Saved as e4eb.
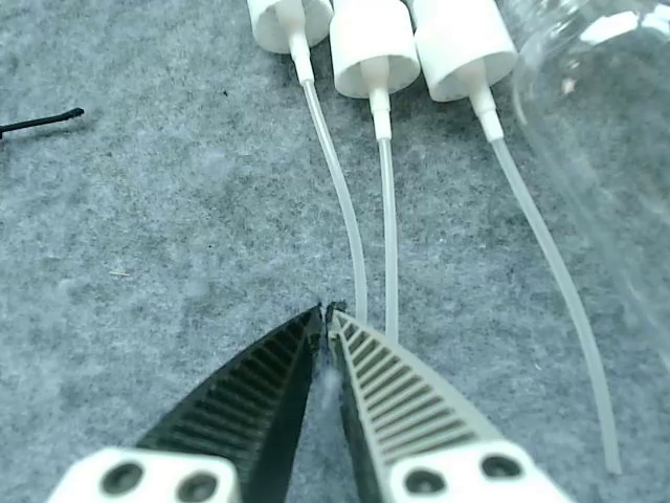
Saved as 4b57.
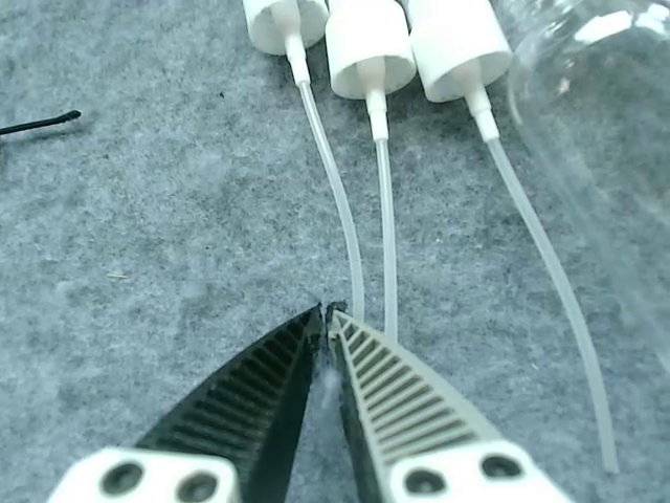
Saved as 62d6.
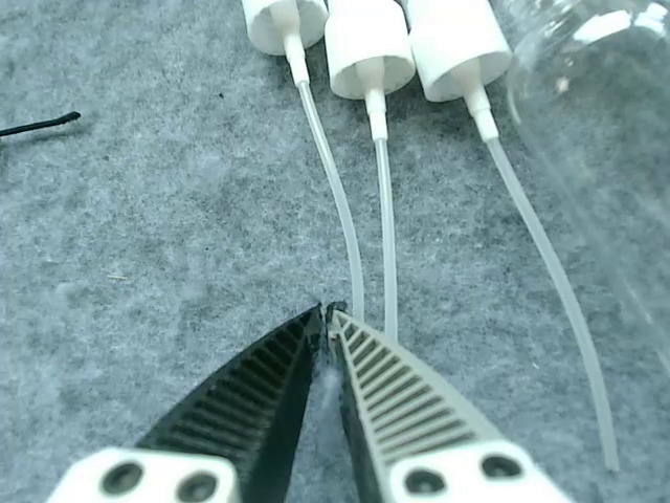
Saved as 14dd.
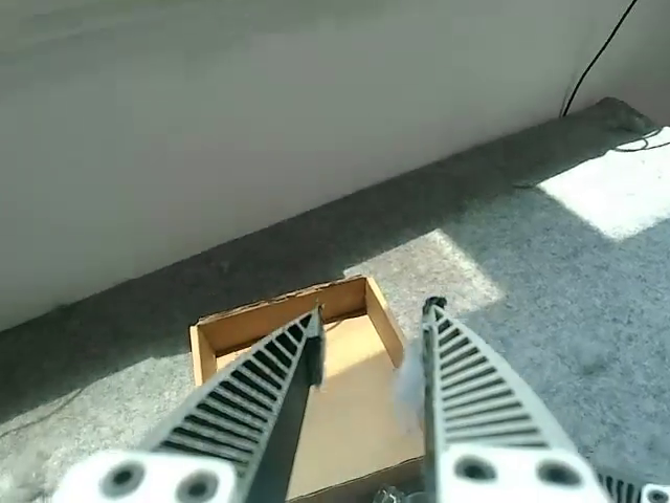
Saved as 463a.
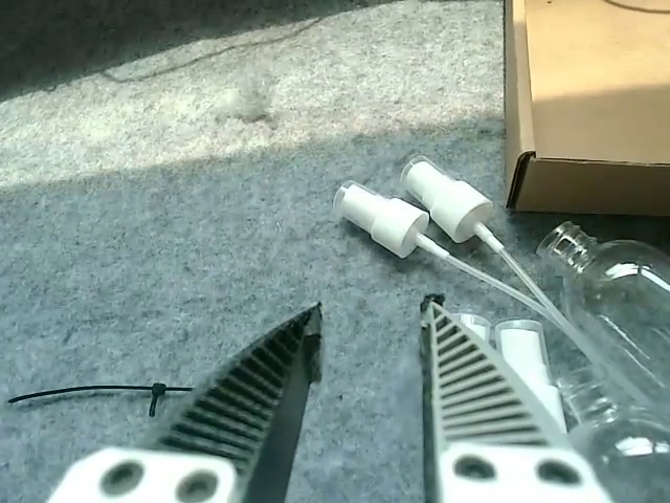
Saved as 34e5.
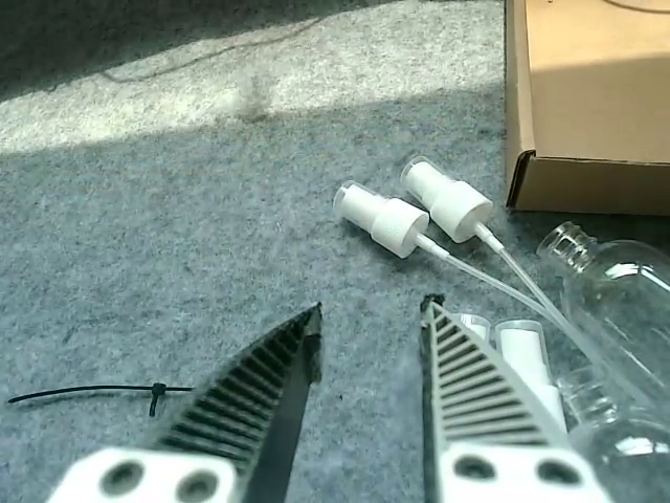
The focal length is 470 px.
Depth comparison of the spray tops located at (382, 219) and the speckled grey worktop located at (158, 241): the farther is the speckled grey worktop.
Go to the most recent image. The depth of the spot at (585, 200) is 198 mm.
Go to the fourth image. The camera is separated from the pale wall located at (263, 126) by 450 mm.
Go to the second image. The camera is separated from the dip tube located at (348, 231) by 138 mm.
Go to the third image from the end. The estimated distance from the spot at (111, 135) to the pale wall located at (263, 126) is 132 mm.
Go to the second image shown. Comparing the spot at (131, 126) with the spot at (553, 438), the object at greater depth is the spot at (131, 126).
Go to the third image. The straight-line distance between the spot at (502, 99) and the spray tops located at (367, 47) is 43 mm.
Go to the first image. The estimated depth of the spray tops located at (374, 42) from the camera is 118 mm.
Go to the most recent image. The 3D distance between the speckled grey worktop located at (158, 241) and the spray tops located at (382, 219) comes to 122 mm.
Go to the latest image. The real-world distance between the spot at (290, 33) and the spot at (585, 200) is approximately 204 mm.
